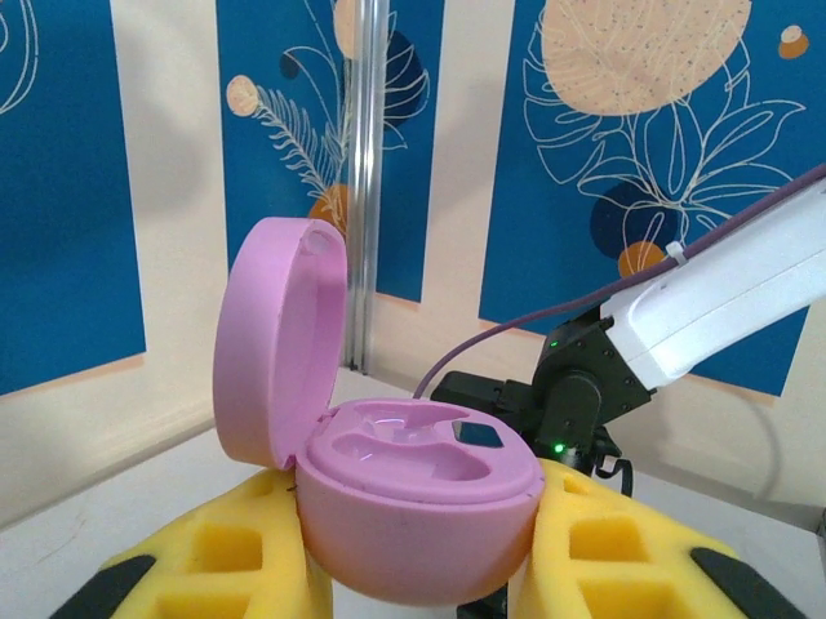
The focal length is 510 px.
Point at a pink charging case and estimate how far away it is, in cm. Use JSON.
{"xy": [420, 490], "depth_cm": 6.5}
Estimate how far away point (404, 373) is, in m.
0.94
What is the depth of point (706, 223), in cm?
63.1
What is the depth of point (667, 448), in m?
0.71
